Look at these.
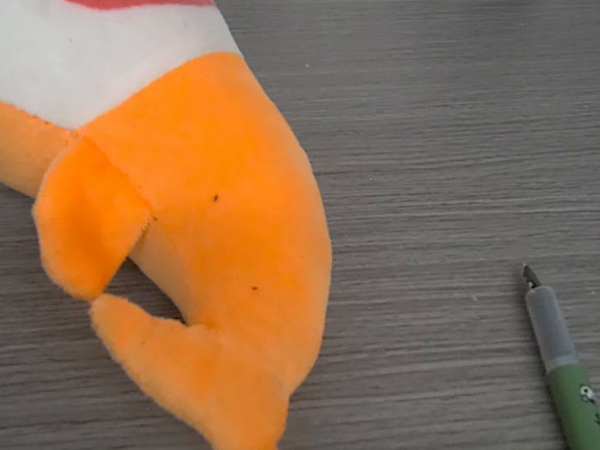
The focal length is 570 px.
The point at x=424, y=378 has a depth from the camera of nineteen centimetres.
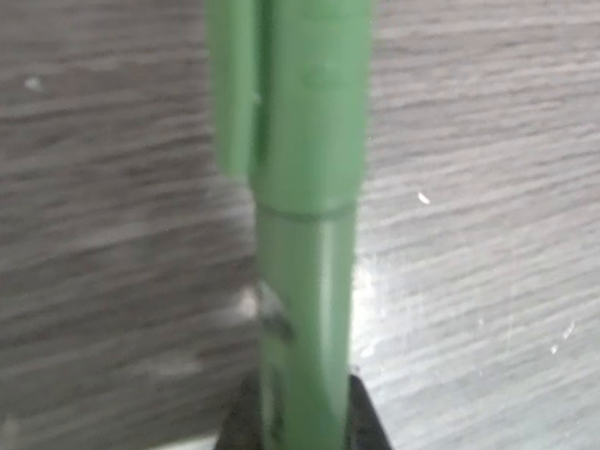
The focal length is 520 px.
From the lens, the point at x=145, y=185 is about eight centimetres away.
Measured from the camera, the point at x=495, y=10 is nine centimetres away.
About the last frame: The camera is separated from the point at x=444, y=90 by nine centimetres.
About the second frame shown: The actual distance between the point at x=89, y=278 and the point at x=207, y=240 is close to two centimetres.
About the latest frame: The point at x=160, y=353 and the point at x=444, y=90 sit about six centimetres from each other.
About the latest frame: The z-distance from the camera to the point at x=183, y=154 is eight centimetres.
